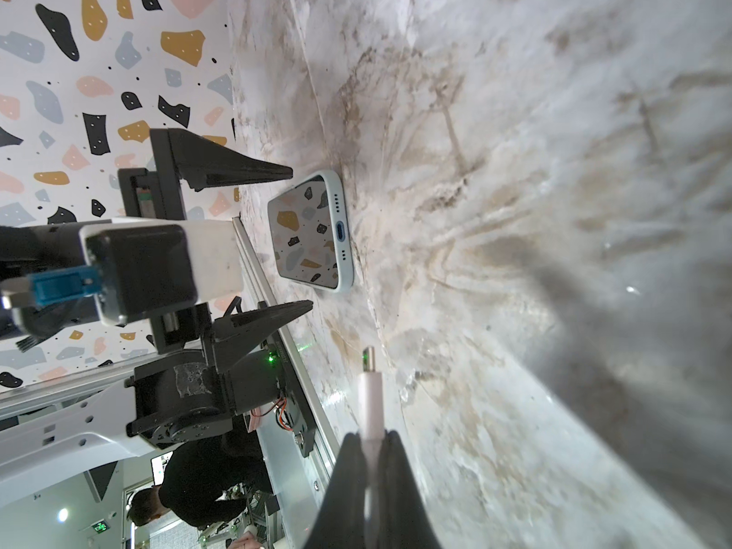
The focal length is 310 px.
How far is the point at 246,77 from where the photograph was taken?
33.8cm

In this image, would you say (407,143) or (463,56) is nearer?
(463,56)

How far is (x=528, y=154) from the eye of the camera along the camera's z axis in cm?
8.8

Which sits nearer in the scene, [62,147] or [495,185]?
[495,185]

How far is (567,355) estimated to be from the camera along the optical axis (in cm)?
8.7

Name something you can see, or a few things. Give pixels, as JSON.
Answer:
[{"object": "cable", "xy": [372, 404]}]

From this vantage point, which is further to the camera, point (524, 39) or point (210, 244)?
point (210, 244)

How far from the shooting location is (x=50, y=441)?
28.4cm

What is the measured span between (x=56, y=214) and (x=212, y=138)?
0.246m

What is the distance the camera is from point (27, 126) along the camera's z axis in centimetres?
40.4

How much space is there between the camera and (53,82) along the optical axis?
393 millimetres

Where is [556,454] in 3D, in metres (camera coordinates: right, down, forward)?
(0.060, 0.053, 0.095)

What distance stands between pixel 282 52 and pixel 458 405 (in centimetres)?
26.0

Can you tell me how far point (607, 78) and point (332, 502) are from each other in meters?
0.109

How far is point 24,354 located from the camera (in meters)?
0.548

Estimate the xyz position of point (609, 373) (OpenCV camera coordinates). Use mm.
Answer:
(64, 24, 78)

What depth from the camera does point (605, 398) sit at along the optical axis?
0.080 meters

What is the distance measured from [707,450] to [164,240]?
162mm
